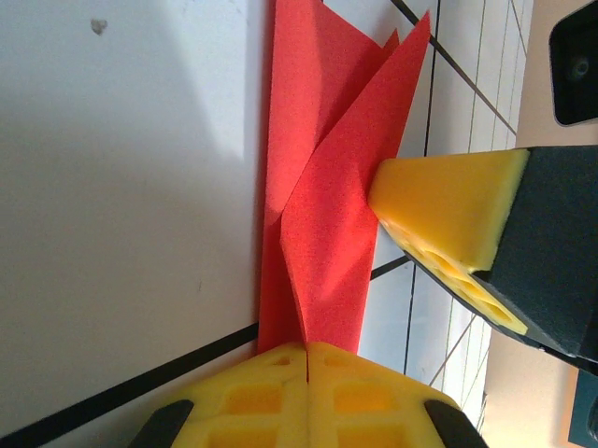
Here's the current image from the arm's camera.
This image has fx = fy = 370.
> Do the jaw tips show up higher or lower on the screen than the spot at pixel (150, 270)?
lower
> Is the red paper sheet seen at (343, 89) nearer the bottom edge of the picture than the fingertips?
no
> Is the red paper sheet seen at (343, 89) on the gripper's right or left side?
right
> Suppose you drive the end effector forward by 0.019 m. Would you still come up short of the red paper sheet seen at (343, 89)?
yes
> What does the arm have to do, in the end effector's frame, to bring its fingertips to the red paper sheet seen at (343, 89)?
right: 0.011 m, up: 0.061 m, forward: 0.043 m
